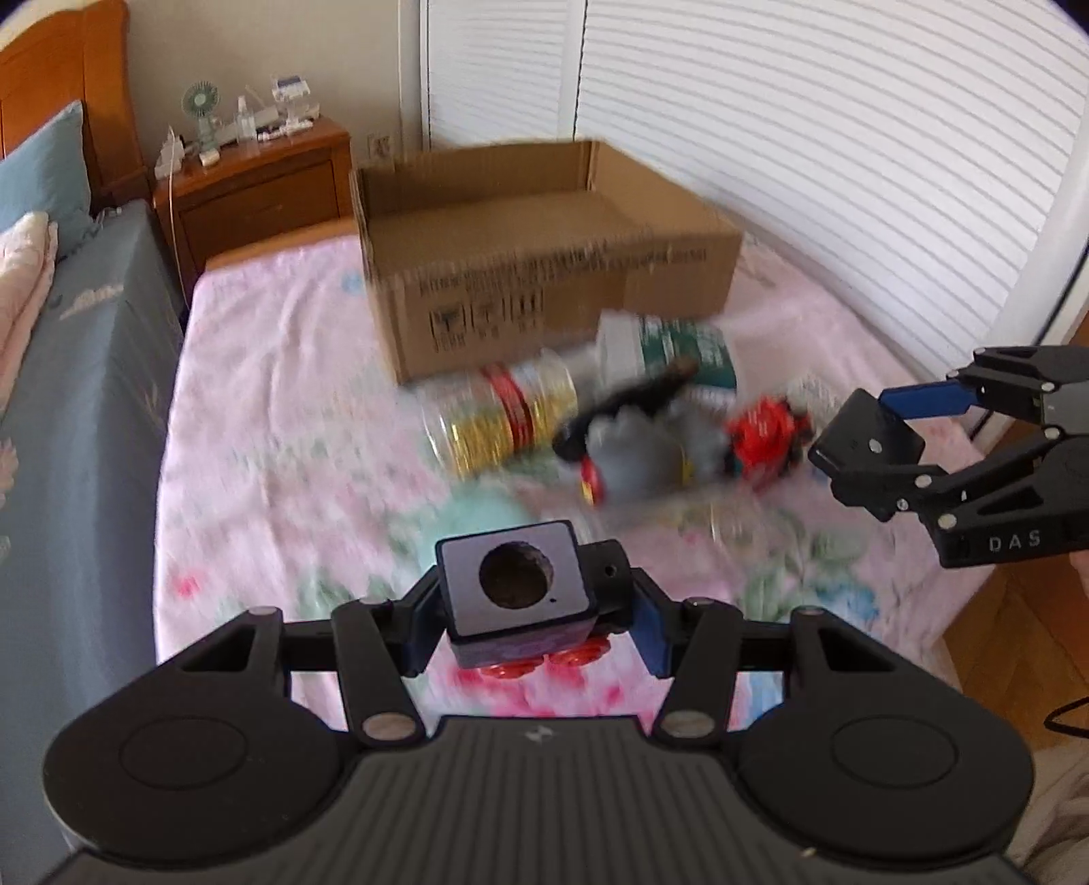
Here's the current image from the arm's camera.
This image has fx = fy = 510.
Reading across the image the way English is read, which one comes earlier, the small dark cube at pixel 518,586 or the red toy at pixel 766,435?
A: the small dark cube
B: the red toy
-> A
Starting from the centre of the picture, which direction leads away from the red toy at pixel 766,435, left or right?
A: left
B: right
-> A
